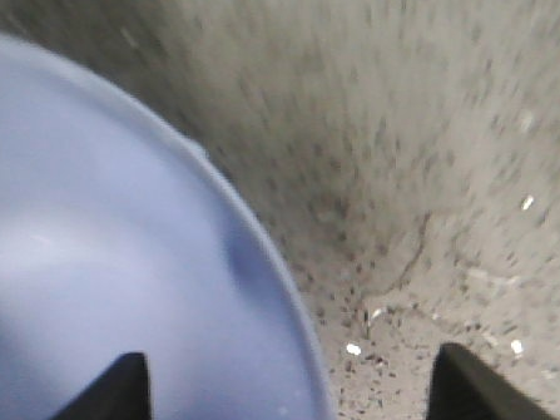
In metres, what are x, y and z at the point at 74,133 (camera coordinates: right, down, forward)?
(-0.048, -0.018, 0.145)

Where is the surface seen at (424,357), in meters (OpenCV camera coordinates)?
(0.040, 0.041, 0.168)

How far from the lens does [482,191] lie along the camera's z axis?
0.548ft

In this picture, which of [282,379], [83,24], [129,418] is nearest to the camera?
[129,418]

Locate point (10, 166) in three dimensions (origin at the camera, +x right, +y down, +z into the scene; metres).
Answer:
(-0.065, -0.011, 0.151)

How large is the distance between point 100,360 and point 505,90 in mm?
134

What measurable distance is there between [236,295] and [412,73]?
0.255 ft

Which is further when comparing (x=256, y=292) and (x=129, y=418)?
(x=256, y=292)

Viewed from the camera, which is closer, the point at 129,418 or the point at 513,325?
the point at 129,418

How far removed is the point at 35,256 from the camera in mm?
171

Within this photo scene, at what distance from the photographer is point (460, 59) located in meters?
0.168

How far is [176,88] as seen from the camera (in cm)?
17.8

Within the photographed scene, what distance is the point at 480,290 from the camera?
167 millimetres

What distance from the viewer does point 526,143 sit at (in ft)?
0.544

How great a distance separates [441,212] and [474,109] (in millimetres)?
29

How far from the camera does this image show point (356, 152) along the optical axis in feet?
0.562

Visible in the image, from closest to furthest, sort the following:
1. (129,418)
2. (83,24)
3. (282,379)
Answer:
(129,418), (282,379), (83,24)

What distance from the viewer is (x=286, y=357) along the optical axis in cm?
16.2

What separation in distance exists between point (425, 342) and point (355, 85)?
74 mm

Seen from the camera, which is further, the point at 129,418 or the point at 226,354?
the point at 226,354

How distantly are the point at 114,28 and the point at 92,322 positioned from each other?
8.4 centimetres

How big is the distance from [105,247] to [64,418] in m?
0.086

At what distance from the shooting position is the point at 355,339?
0.171 meters
